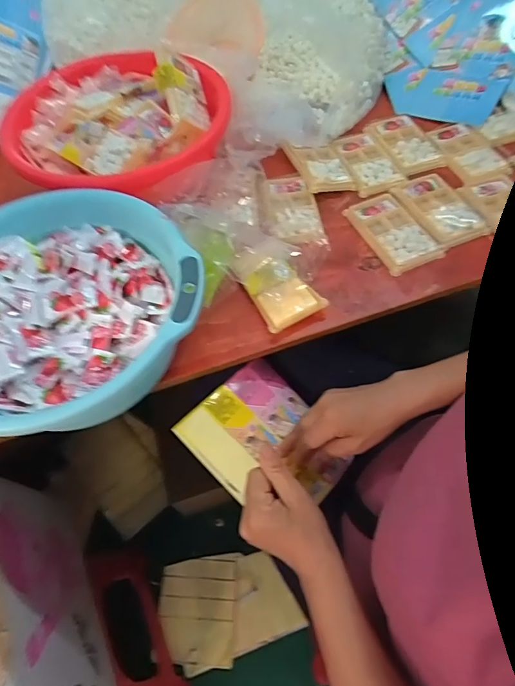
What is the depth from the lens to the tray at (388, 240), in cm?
59.0
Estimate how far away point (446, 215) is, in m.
0.60
